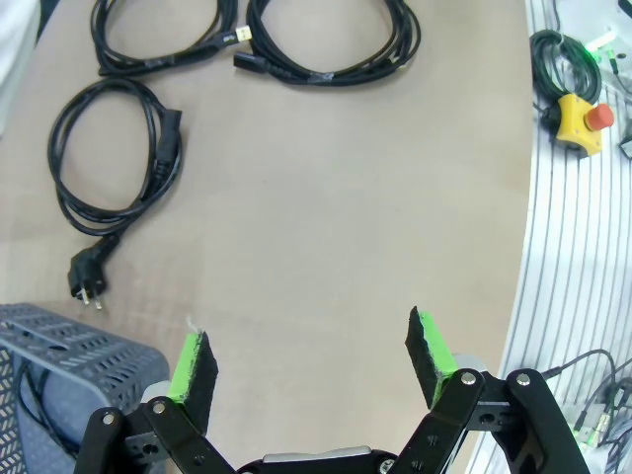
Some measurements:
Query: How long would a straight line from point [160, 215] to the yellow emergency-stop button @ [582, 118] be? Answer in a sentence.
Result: They're about 22.8 in apart.
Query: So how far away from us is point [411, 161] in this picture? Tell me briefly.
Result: About 12.2 in.
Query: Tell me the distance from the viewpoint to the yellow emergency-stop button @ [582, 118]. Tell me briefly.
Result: 16.4 in, roughly.
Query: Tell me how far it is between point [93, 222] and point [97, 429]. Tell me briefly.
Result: Just about 10.1 in.
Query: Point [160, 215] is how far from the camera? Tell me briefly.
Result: 11.8 in or so.
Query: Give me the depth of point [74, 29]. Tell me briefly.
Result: Roughly 11.9 in from the viewpoint.
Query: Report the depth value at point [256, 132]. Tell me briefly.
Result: Approximately 12.0 in.
